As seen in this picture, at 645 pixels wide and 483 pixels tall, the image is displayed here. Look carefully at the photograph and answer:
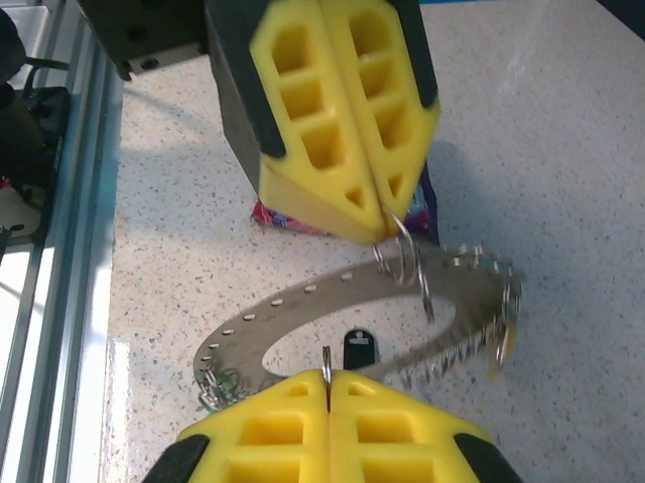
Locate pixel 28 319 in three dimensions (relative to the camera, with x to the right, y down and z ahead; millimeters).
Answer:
(-220, 55, 290)

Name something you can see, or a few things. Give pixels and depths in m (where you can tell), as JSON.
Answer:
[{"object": "green tag", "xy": [217, 386]}, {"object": "black tag", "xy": [360, 348], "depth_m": 0.285}, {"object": "keyring", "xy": [303, 311]}]

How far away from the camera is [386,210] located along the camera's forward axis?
10.4 cm

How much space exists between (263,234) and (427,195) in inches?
5.92

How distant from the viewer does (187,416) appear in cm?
25.9

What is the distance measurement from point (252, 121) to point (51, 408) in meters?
0.275

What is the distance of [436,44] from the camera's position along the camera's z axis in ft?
1.719

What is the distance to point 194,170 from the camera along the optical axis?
378 millimetres

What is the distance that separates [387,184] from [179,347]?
23.6 centimetres

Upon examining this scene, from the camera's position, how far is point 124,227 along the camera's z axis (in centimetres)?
33.8

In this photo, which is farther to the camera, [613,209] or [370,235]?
[613,209]

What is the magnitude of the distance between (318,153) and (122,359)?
24.8 cm

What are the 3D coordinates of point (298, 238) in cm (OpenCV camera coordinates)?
(-2.2, -0.6, 34.1)

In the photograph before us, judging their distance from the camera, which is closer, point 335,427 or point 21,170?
point 335,427

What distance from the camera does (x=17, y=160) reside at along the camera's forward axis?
34.2cm

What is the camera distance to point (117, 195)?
1.170ft

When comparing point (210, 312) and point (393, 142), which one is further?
point (210, 312)

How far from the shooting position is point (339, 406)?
0.073 m
